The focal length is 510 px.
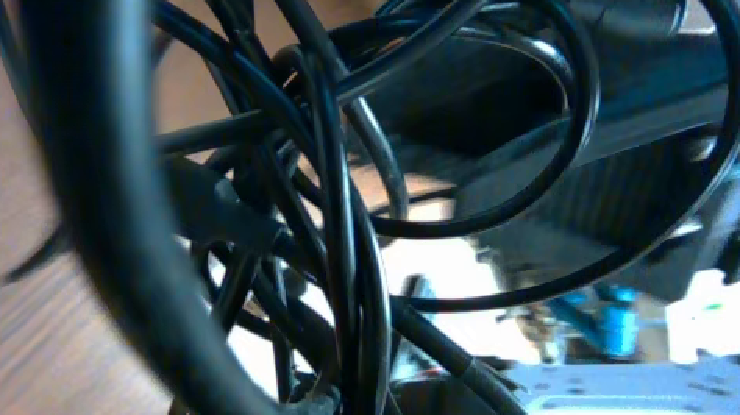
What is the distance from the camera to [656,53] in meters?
0.122

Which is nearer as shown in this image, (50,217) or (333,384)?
(333,384)

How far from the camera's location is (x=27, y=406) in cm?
32.3

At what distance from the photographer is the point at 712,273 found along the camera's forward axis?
148mm

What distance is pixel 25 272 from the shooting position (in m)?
0.345

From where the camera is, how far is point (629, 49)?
12.4 centimetres

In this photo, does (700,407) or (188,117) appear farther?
(188,117)

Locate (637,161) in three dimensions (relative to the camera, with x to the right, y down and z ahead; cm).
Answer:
(6.8, -1.2, 13.2)

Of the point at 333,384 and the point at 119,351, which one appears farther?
the point at 119,351

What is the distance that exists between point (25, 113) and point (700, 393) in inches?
22.41

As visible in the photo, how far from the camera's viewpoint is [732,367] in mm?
408

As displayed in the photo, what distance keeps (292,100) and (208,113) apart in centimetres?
45.9

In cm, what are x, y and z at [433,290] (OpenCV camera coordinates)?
(9.2, 12.4, 74.8)

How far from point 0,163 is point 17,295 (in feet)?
0.317

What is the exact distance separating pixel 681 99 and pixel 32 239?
15.66 inches

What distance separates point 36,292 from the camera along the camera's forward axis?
0.348 m

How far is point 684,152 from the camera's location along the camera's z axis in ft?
0.419

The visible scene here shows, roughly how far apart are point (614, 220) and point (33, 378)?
1.214 feet

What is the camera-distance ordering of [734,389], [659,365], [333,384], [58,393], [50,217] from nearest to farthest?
[333,384], [58,393], [50,217], [734,389], [659,365]

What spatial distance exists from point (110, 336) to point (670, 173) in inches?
15.22

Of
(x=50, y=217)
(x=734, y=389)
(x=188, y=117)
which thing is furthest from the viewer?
(x=188, y=117)

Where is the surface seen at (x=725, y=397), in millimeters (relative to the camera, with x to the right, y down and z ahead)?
(276, 148, 395)

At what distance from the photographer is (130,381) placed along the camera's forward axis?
1.247 feet
